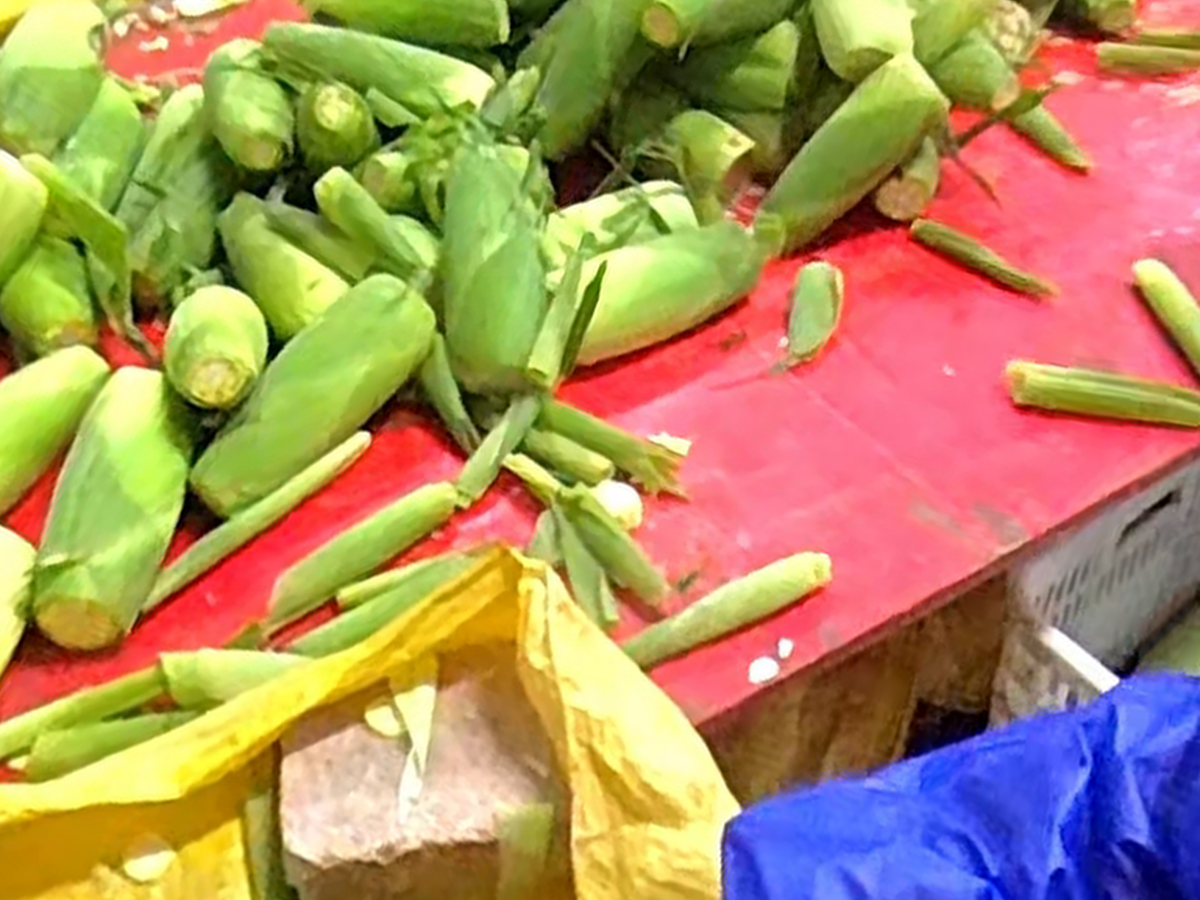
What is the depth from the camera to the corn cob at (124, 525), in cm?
75.2
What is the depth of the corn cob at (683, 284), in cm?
93.9
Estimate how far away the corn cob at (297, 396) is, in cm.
80.3
